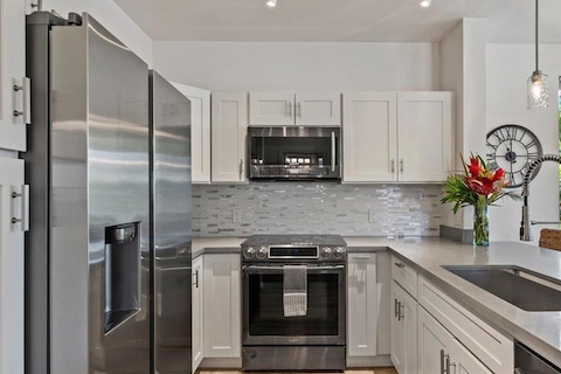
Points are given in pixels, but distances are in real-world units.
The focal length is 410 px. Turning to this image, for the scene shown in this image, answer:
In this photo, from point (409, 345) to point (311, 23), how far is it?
236 cm

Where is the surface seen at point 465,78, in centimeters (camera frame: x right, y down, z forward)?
(139, -81, 299)

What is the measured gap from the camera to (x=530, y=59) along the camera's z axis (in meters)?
3.34

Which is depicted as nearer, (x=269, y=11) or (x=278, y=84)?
(x=269, y=11)

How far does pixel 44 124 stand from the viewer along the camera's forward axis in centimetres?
113

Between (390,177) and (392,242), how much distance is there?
516mm

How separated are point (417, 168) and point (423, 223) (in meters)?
0.55

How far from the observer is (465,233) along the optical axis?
9.76 feet

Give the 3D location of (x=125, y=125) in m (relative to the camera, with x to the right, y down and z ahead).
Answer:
(-0.50, -0.20, 1.38)

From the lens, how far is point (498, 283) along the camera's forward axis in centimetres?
198

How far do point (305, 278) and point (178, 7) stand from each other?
2.07 metres

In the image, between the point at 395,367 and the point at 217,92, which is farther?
the point at 217,92

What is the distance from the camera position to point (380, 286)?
9.56 feet

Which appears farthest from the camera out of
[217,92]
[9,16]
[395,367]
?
[217,92]

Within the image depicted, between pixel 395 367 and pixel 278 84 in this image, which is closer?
pixel 395 367

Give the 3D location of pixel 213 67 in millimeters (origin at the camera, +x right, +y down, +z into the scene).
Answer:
(-562, -1015, 3560)

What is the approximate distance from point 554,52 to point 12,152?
12.8 feet

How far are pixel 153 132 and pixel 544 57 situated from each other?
3351 millimetres

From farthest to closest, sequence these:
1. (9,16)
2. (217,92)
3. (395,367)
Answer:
(217,92), (395,367), (9,16)

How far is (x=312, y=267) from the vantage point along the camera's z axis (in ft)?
9.44

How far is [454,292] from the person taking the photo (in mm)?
1566

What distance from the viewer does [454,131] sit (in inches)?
124

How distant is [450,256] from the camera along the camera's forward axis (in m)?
2.32
